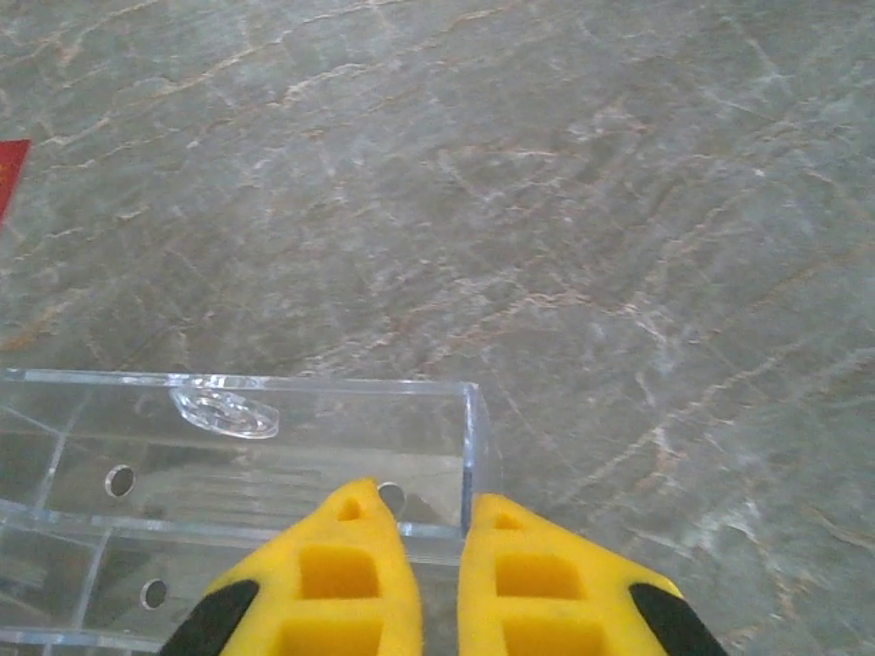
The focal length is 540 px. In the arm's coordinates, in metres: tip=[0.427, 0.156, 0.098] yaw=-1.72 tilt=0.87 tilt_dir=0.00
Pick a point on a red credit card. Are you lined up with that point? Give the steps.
Red credit card: at (10, 164)
Where the gripper would land if lowered straight down: (488, 535)
Offset right in the picture ≈ -0.227 m
Offset up in the picture ≈ 0.166 m
Picture right, in the arm's axes = (cos(yaw), sin(yaw)) = (cos(-1.72), sin(-1.72)) = (-0.149, -0.989)
Picture up, in the arm's axes = (-sin(yaw), cos(yaw)) = (0.989, -0.149)
Move = offset right × picture right + offset up × picture up = -0.227 × (-0.149, -0.989) + 0.166 × (0.989, -0.149) = (0.198, 0.200) m
Target = tip + move = (0.427, 0.156) + (0.198, 0.200) = (0.625, 0.356) m
Length of the move = √(0.198² + 0.200²) = 0.281 m
Lined up (within 0.02 m)? 0.281 ≥ 0.02, so no
